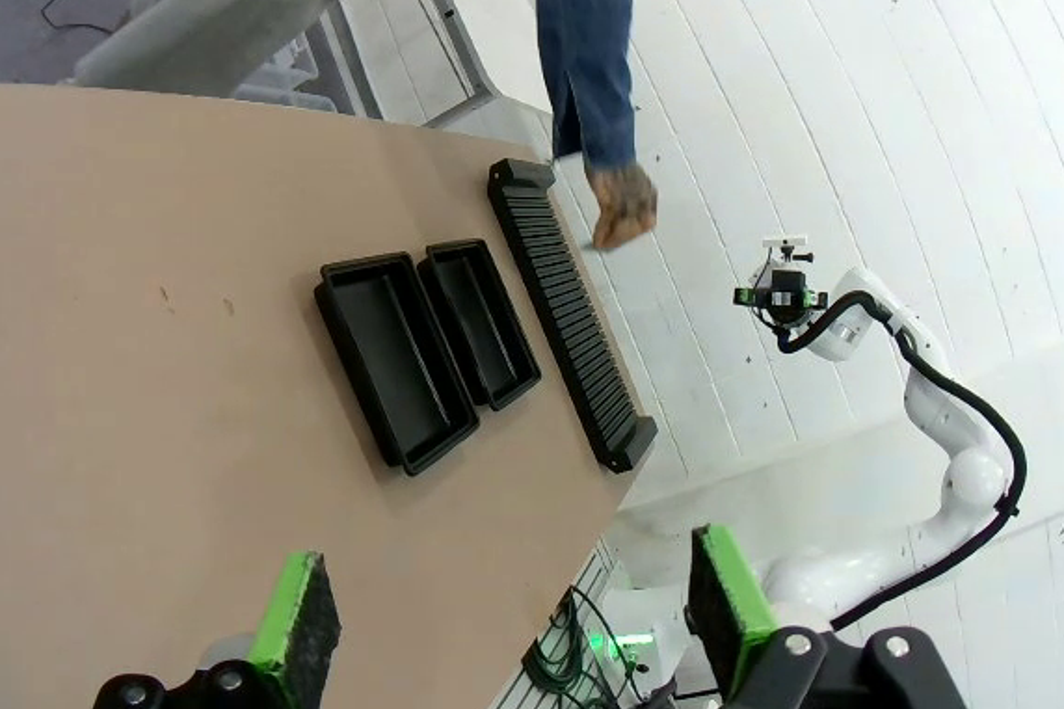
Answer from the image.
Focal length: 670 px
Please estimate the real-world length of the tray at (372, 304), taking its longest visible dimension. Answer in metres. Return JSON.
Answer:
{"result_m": 0.190}
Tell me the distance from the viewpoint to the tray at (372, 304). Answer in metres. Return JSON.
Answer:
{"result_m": 0.621}
